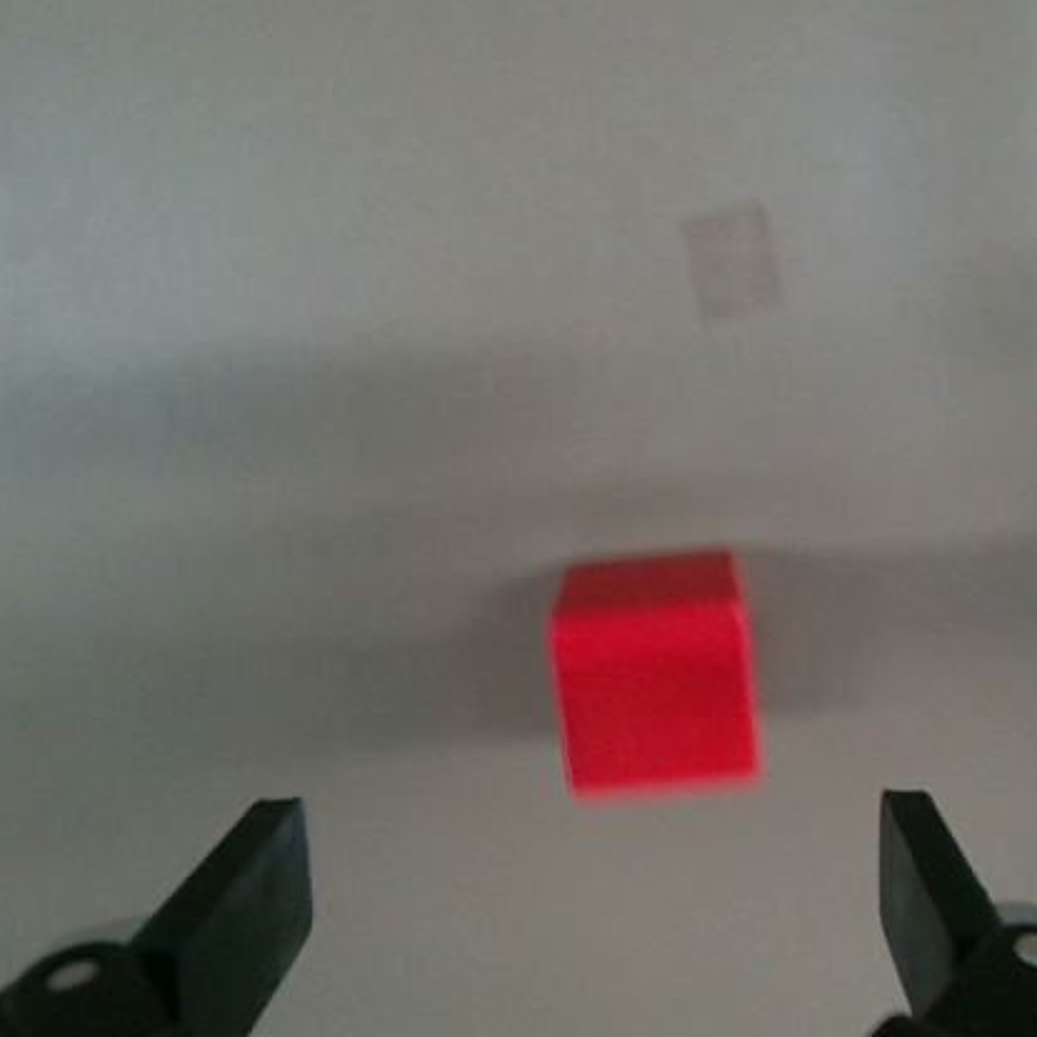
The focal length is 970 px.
(1) Can you estimate how wide the red block actually is? Tell me briefly.
Solution: Around 50 millimetres, I'd say.
(2) depth of the red block
Tell me briefly.
Solution: Approximately 240 millimetres.
